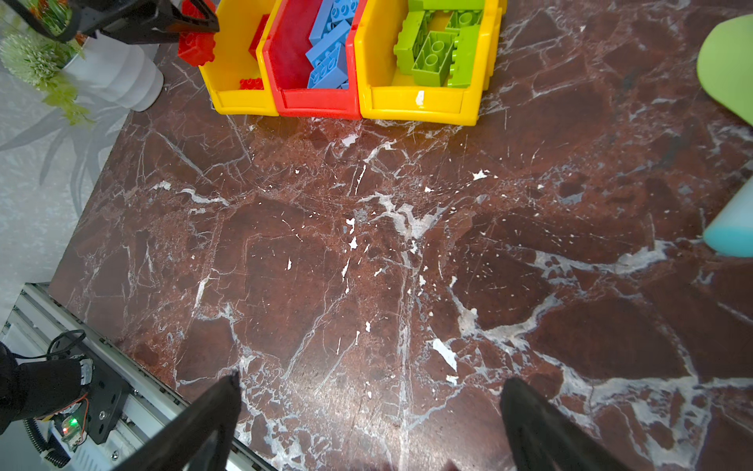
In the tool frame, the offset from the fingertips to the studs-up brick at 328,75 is 4.0 centimetres left, 10.5 centimetres up and 29.3 centimetres forward.
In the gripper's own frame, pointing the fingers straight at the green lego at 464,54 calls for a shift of 9.9 centimetres right and 12.0 centimetres up.
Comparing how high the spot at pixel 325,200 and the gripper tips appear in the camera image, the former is higher.
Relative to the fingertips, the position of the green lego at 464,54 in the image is higher.
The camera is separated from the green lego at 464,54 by 25.8 centimetres.
